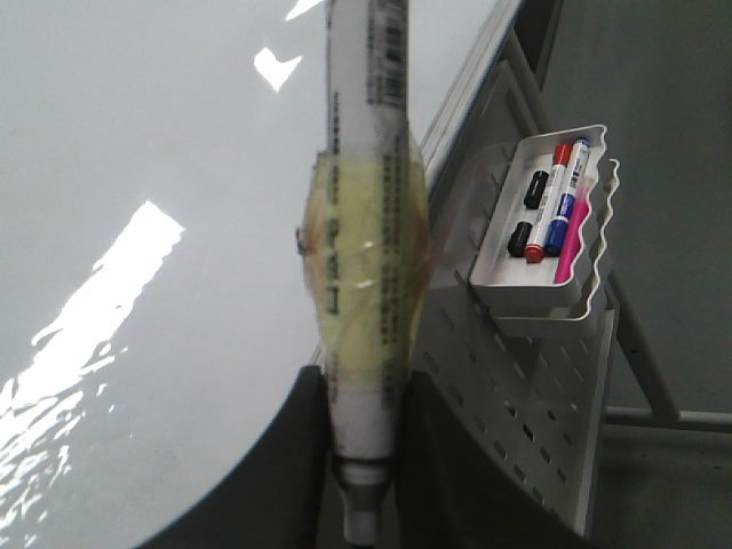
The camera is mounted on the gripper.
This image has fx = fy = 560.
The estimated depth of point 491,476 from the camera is 7.7 centimeters.
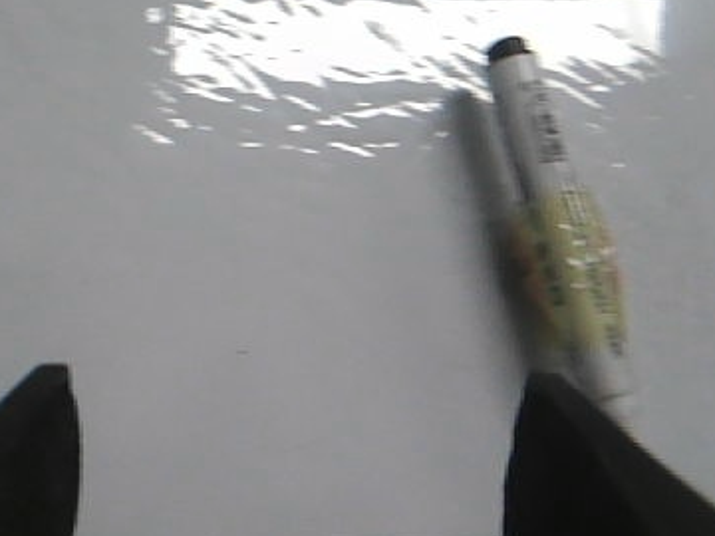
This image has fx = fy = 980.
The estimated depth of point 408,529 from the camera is 27.3 centimeters.
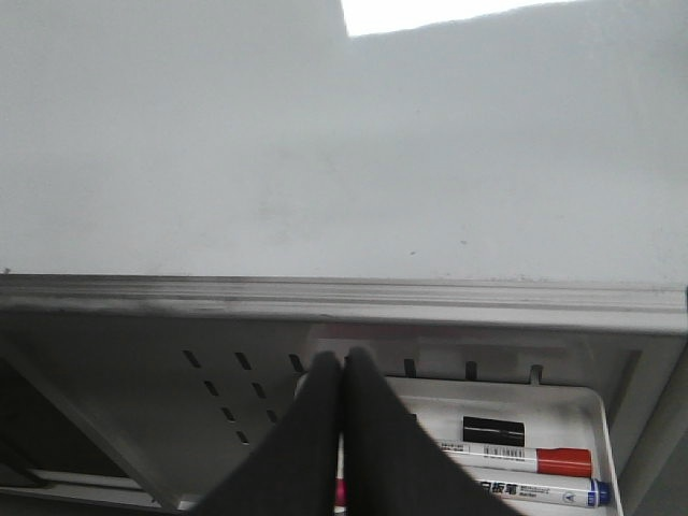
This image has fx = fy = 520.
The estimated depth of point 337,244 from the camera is 23.7 centimeters.
